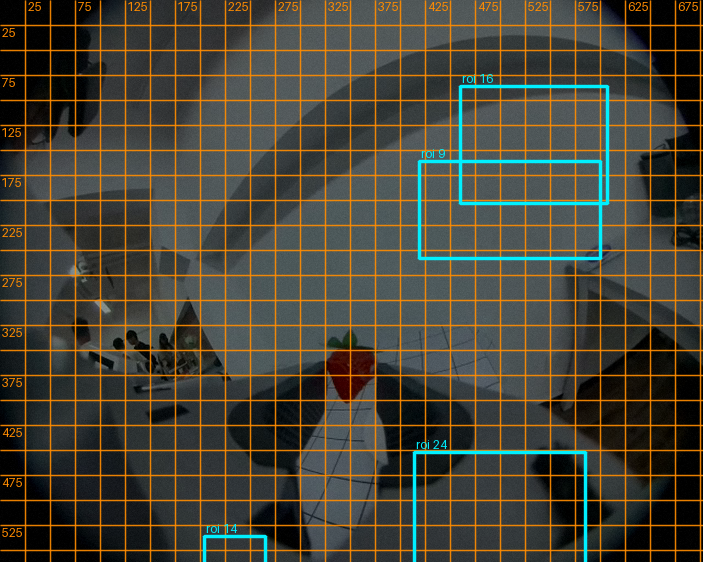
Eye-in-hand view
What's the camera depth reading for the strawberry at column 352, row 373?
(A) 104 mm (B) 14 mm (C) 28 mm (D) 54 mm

(A)

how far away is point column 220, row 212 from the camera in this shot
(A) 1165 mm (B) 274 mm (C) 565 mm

(C)

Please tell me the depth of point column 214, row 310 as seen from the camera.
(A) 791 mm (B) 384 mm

(A)

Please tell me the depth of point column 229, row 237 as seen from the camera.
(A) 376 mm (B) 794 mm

(B)

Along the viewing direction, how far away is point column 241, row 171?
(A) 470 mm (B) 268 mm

(A)

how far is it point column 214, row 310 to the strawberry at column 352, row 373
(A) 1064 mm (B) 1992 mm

(A)

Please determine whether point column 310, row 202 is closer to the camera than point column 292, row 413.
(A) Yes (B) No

(B)

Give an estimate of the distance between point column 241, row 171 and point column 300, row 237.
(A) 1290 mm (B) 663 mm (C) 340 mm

(C)

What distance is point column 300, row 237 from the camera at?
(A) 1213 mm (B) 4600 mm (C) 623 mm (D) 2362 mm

(C)

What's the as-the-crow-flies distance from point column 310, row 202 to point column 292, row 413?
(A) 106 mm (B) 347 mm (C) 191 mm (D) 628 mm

(D)

